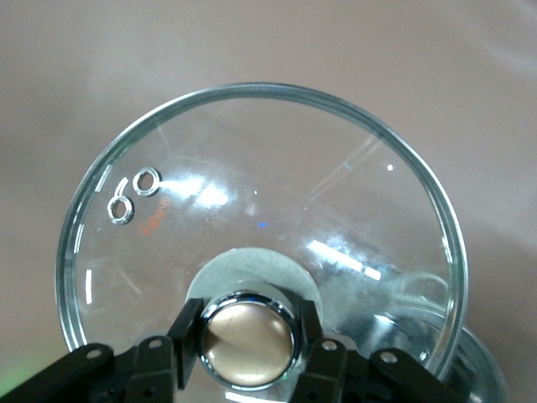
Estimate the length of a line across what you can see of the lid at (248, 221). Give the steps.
Actual size ≈ 20.9 cm
Edges: (69, 208), (461, 238)
Size in pixels = √((461 − 69)² + (238 − 208)²) = 393 px
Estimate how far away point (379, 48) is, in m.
0.441
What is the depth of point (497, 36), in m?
0.427
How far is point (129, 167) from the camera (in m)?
0.180
